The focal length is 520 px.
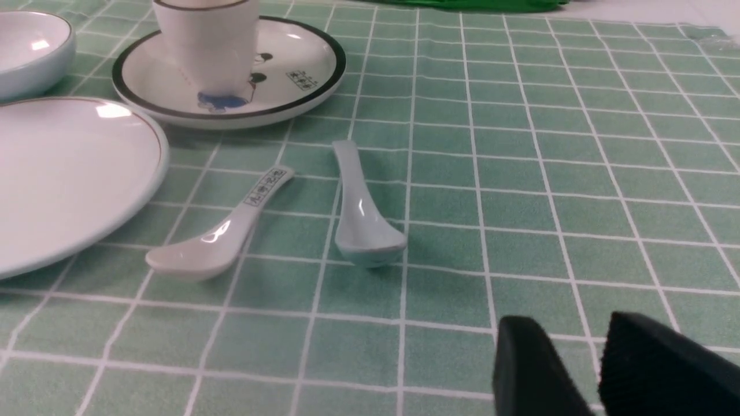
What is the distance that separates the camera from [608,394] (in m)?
0.11

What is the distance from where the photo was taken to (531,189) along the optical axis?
366mm

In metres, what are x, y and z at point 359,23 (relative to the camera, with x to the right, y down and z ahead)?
(-0.022, -0.210, 0.567)

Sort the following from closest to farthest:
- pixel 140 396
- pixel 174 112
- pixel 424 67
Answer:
pixel 140 396 → pixel 174 112 → pixel 424 67

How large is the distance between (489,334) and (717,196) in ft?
0.70

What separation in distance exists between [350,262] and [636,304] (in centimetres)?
16.2

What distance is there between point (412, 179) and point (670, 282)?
0.565ft

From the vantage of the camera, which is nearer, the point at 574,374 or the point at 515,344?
the point at 515,344

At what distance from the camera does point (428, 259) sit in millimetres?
314

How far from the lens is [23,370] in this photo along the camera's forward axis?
0.829 ft

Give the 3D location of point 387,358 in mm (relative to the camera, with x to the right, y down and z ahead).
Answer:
(4, 71, 262)

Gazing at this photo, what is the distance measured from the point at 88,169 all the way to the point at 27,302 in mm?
107

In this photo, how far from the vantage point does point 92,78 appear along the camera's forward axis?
46.1cm

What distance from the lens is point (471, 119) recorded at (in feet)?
1.42

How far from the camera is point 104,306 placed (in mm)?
281

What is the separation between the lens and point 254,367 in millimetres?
257

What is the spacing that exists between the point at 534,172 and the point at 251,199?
0.659 ft

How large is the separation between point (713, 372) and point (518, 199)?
0.28m

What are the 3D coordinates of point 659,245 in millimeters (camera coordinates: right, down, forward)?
(174, 17, 328)

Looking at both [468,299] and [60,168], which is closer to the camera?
[468,299]

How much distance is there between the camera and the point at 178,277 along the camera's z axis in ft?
0.91

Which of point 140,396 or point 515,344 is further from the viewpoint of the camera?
point 140,396

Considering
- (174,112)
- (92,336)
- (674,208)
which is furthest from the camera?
(174,112)
